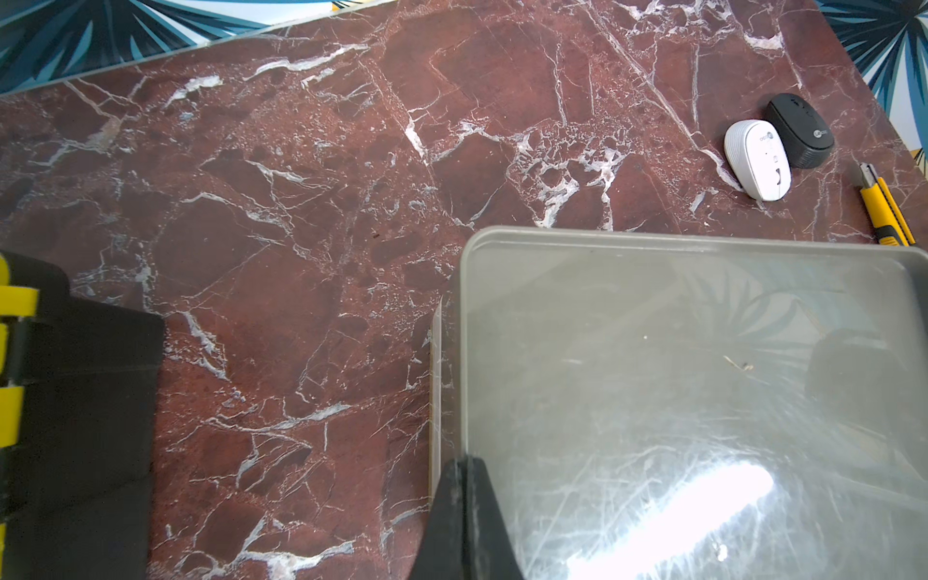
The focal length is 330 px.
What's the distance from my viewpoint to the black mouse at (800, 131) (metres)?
0.40 metres.

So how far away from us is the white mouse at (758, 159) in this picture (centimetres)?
38 centimetres.

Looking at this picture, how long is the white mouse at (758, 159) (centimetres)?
10 centimetres.

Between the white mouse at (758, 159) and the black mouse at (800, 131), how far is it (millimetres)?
80 millimetres.

